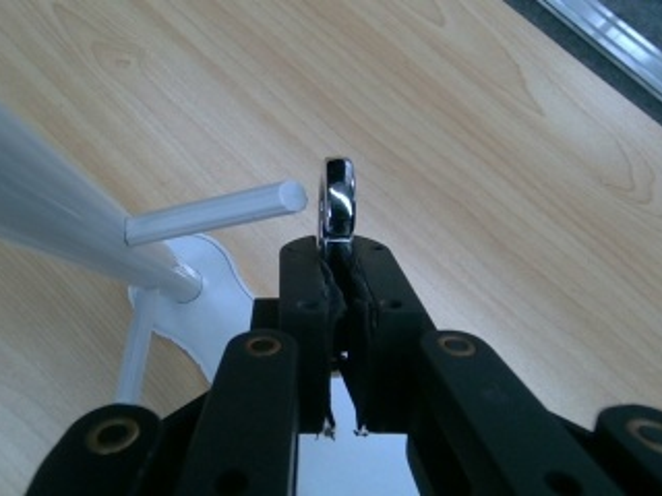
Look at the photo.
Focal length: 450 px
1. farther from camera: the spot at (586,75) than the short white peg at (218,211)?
yep
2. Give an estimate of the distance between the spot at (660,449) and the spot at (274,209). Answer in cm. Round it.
7 cm
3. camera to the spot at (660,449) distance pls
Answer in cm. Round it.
6 cm
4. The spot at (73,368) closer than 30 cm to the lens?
yep
